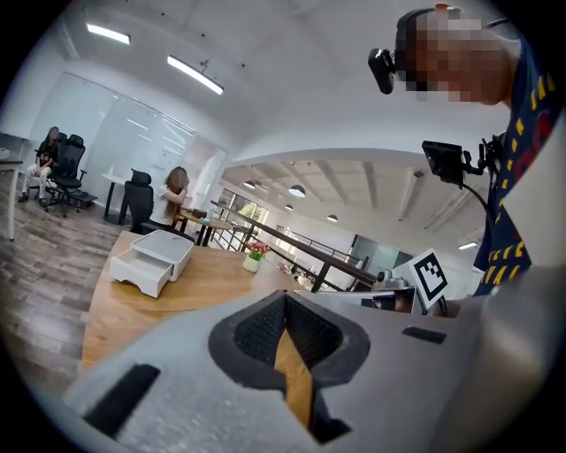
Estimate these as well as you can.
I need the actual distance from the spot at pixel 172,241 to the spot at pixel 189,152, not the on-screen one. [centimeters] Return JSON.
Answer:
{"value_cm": 333.5}
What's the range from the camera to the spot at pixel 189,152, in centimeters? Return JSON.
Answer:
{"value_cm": 263.5}
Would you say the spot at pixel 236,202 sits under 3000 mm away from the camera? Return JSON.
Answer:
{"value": false}
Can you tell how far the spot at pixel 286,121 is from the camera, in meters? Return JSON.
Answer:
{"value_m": 2.239}
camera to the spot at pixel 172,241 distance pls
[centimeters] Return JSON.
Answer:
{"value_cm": 50.5}
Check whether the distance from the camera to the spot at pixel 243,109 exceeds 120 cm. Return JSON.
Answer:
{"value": true}
